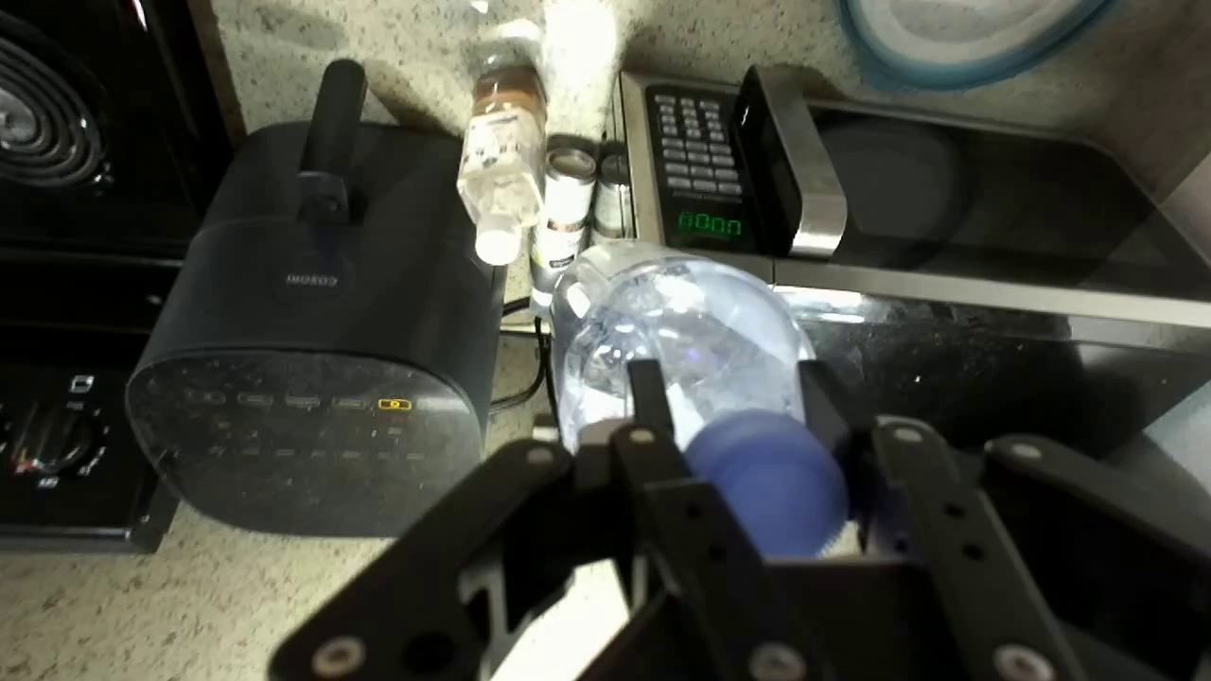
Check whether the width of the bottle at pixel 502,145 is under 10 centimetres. yes
